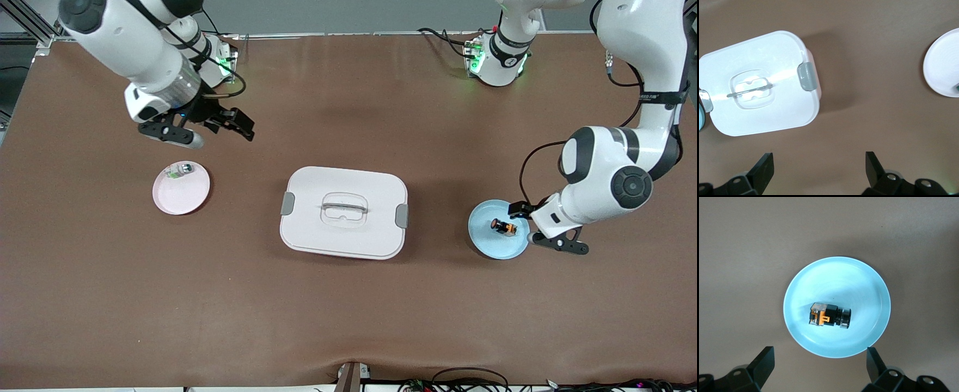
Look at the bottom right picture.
Question: distance camera the light blue plate at 861,286
Answer: About 27.6cm

Question: Where along the depth axis is the orange switch at 830,316, counting from the camera?
Answer: About 25.1cm

Question: Find the distance between the light blue plate at 861,286 and the orange switch at 830,316.
Answer: About 7.8cm

